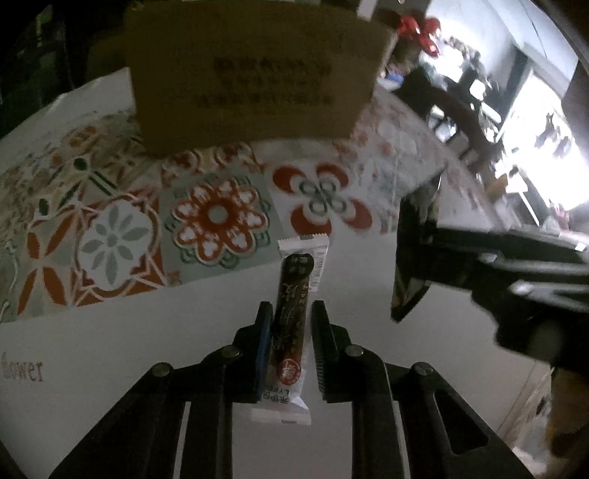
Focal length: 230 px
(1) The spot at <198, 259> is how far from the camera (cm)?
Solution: The camera is 14.6 cm from the spot at <198, 259>.
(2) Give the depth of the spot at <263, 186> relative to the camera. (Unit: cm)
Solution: It's roughly 19.0 cm from the lens.
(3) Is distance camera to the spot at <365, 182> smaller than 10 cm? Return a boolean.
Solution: False
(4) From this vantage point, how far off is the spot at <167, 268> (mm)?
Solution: 138 mm from the camera.
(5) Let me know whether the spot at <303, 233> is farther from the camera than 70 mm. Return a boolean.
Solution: True
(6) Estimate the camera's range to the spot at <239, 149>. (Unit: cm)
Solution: Roughly 20.9 cm from the viewpoint.
